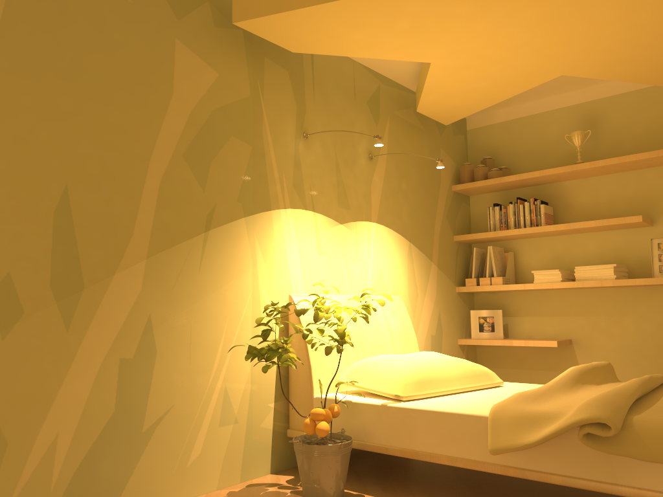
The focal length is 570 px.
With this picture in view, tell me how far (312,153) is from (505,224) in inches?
69.8

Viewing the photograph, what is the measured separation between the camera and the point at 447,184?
14.7 ft

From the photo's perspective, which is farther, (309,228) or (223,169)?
(309,228)

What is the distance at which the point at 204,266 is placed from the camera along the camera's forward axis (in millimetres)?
2647

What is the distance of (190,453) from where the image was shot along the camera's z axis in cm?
251

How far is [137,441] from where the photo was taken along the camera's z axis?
7.62ft

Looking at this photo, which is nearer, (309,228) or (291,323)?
(291,323)

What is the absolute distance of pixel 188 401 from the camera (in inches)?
99.3

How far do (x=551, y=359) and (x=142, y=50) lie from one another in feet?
11.3

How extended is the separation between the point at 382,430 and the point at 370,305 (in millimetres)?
561

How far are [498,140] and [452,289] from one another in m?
1.28

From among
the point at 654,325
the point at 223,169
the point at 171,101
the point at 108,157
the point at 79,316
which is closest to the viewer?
the point at 79,316

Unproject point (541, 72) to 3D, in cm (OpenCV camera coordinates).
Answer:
(121, -102, 332)

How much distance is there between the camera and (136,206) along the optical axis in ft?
7.90

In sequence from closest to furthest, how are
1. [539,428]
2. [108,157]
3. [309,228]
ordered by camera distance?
[539,428], [108,157], [309,228]

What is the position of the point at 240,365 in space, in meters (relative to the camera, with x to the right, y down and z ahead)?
(-0.44, 0.56, 2.76)

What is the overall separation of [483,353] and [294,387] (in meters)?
2.18

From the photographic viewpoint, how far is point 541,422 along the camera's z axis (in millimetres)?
2051

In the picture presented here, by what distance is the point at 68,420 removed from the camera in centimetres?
212

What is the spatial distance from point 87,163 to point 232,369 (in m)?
1.13

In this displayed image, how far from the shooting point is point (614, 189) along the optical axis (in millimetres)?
4037

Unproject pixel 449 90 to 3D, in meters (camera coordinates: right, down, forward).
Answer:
(0.73, -0.98, 3.56)

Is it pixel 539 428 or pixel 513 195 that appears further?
pixel 513 195
